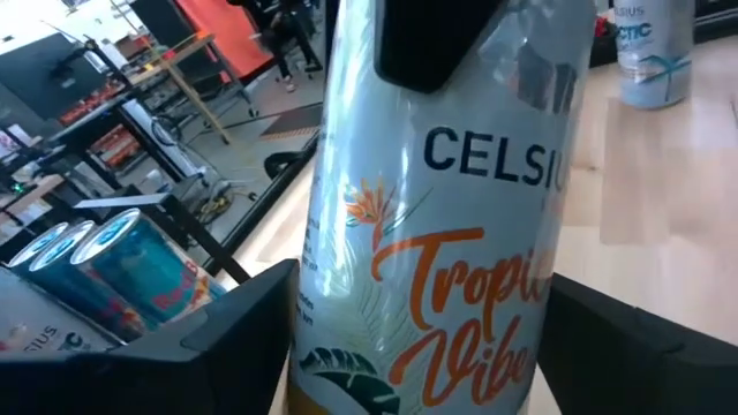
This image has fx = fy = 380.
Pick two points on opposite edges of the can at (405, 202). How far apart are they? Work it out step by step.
True size ~ 4.9 cm
Edge pixels: (311, 189), (559, 224)
Size in the image = sqrt((559 - 311)**2 + (224 - 189)**2) = 250 px
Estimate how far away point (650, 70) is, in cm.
34.6
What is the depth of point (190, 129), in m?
4.607
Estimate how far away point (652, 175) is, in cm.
31.2
